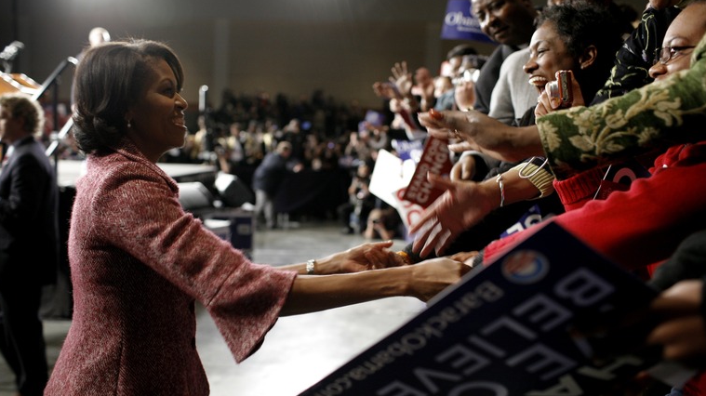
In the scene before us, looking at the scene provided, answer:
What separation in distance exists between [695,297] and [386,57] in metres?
15.9

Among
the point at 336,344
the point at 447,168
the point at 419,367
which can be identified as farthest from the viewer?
the point at 336,344

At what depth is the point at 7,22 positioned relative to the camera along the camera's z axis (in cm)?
1539

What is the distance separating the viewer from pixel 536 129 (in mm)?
1016

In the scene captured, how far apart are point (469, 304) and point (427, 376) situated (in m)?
0.14

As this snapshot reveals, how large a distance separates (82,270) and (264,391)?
2.61 meters

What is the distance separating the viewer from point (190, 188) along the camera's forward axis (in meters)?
5.65

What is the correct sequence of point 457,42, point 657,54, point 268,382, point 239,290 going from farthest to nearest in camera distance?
point 457,42, point 268,382, point 657,54, point 239,290

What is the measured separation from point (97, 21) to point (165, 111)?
16156 mm

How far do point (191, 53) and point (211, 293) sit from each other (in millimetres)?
16215

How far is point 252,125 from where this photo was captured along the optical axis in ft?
43.6

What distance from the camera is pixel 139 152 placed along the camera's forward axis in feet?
4.66

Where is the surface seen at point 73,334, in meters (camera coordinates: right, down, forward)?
(-0.54, 0.26, 1.37)

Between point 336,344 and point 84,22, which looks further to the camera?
point 84,22

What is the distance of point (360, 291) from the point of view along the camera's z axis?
1186mm

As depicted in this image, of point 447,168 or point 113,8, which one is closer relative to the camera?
point 447,168

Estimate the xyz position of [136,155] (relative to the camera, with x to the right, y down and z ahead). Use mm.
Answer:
(-424, -83, 1387)

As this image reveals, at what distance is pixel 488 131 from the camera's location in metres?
1.04

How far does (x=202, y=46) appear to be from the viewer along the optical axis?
16629 mm

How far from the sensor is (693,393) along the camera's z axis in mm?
1234

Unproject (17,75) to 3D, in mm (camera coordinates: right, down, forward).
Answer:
(-3408, -1241, 7185)

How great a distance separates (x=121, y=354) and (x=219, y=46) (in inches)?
630

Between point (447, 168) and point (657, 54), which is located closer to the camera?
point (657, 54)
